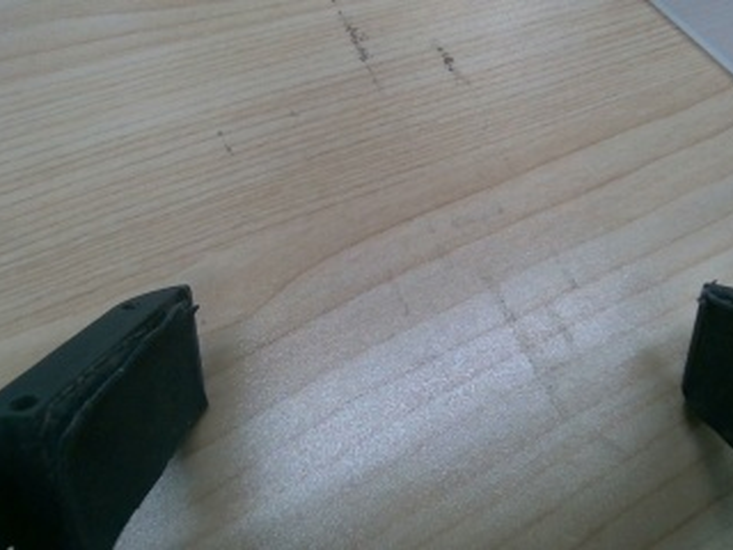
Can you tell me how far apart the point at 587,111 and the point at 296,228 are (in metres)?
0.080

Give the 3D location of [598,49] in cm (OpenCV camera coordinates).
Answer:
(6.5, -6.3, 13.4)

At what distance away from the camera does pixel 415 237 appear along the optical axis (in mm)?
111

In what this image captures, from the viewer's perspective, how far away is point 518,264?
107 millimetres

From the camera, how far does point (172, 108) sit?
13.2 cm

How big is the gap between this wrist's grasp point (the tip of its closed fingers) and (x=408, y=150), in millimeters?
39

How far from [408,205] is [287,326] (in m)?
0.039

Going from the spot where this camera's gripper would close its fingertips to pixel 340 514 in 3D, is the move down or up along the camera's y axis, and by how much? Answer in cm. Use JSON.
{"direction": "down", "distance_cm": 3.5}

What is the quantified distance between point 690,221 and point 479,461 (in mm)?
73

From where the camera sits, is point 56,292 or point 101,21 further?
point 101,21

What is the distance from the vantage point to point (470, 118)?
12.6 centimetres

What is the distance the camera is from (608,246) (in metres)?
0.107

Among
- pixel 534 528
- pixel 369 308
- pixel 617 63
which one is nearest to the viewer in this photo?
pixel 534 528

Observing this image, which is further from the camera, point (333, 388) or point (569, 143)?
point (569, 143)

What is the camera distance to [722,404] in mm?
75

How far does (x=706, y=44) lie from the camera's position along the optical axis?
133 millimetres

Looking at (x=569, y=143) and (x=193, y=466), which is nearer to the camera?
(x=193, y=466)

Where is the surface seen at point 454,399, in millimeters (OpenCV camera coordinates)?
(17, 24, 95)

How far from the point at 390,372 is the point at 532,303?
3.3cm

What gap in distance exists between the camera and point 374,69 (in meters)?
0.135

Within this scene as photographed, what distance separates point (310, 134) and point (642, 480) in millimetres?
104

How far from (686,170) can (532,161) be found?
0.037m

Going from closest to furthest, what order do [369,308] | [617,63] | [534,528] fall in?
[534,528]
[369,308]
[617,63]

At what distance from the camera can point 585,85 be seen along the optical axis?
0.129 meters

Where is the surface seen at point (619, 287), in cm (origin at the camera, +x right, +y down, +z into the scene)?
(5.4, 0.3, 10.3)

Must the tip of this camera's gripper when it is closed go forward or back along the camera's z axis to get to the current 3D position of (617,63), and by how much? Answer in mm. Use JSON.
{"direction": "forward", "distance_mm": 19}

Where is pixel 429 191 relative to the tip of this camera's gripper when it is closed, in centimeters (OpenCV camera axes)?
(0.0, -2.7, 0.3)
